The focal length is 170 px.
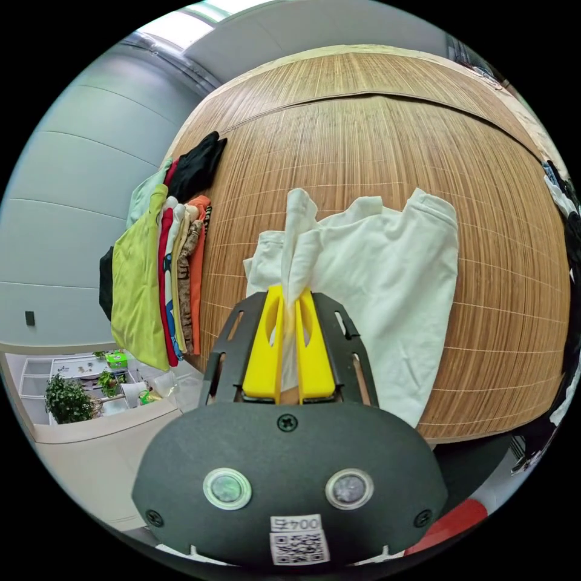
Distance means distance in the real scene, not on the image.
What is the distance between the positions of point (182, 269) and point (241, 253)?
0.151m

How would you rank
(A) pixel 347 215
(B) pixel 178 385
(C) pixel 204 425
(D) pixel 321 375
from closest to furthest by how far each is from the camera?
(C) pixel 204 425, (D) pixel 321 375, (A) pixel 347 215, (B) pixel 178 385

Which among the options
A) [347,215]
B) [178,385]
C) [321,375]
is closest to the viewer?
[321,375]

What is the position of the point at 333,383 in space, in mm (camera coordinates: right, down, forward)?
(17, 36, 61)

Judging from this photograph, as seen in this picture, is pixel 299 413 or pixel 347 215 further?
pixel 347 215

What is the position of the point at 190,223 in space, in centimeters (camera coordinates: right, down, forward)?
(-25.4, -18.0, 35.5)

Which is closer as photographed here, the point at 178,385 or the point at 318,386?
the point at 318,386

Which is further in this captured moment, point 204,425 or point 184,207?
point 184,207

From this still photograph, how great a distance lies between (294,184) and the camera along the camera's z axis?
29.2 cm

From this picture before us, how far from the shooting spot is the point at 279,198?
0.304 metres

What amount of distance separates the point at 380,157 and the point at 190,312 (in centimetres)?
52.9

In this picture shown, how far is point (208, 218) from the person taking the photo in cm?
38.7

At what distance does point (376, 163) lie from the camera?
8.95 inches

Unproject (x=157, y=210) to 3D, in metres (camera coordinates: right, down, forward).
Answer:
(-0.295, -0.184, 0.272)

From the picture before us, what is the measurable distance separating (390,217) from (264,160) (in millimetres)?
319

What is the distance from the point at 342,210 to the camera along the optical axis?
0.835 ft

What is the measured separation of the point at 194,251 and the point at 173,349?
0.239 meters

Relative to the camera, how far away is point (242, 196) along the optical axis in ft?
1.127

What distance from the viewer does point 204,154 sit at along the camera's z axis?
1.172 feet

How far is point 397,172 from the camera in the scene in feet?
0.696

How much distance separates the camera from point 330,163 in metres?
0.263

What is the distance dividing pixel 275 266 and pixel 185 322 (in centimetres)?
26.0
